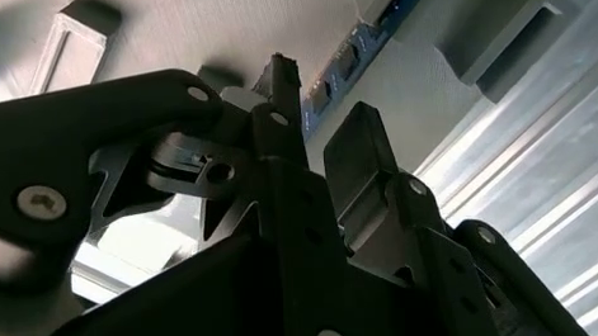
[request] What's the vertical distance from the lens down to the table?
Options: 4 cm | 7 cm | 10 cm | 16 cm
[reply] 16 cm
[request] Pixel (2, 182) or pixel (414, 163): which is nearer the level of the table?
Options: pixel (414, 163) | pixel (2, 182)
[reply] pixel (414, 163)
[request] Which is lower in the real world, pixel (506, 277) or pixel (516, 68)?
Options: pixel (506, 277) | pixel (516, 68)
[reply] pixel (516, 68)
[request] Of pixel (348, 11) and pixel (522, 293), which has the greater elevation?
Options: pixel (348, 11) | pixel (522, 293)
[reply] pixel (522, 293)
